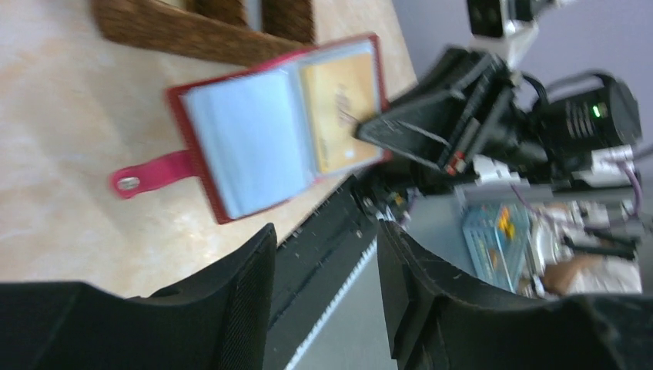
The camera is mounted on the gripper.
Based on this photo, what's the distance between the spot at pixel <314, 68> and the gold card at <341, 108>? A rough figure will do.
Estimated: 4 cm.
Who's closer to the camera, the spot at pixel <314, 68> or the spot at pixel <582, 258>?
The spot at pixel <314, 68> is nearer the lens.
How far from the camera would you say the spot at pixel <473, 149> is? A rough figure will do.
I'd estimate 28 cm.
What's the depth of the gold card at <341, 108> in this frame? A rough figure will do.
Its depth is about 25 cm.
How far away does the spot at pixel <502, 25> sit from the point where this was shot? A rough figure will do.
Roughly 27 cm.
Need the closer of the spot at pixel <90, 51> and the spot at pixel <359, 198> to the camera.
Going with the spot at pixel <90, 51>.
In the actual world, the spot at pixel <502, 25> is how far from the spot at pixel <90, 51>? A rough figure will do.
Around 34 cm.
